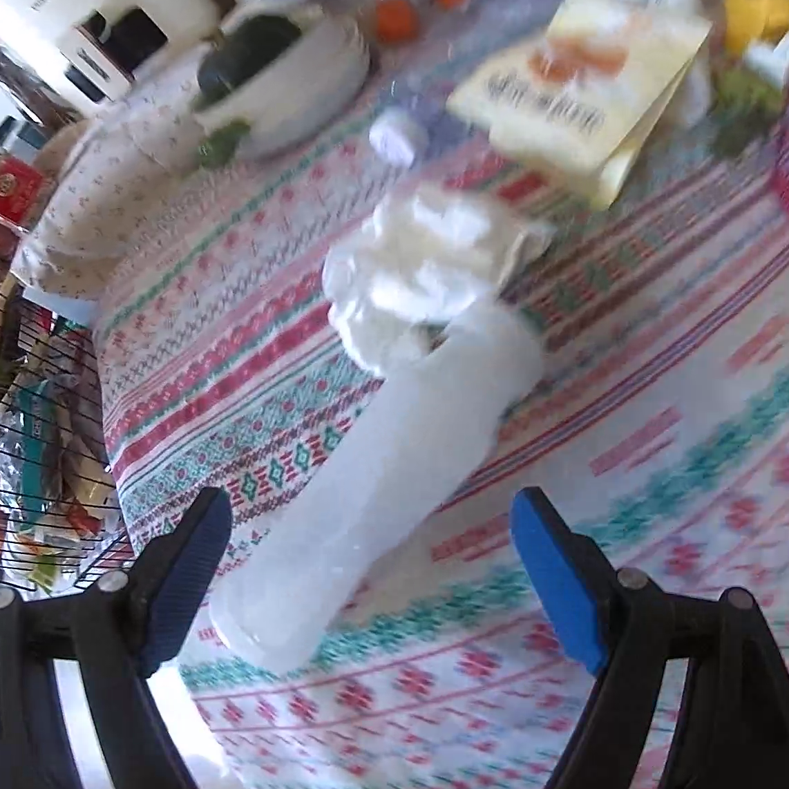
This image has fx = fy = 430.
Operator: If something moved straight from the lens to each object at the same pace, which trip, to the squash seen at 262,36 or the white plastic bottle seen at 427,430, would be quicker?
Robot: the white plastic bottle
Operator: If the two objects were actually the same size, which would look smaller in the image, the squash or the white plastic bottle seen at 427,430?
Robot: the squash
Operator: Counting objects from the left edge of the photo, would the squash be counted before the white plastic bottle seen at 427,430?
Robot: yes
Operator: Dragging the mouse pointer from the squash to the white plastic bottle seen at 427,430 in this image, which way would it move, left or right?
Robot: right
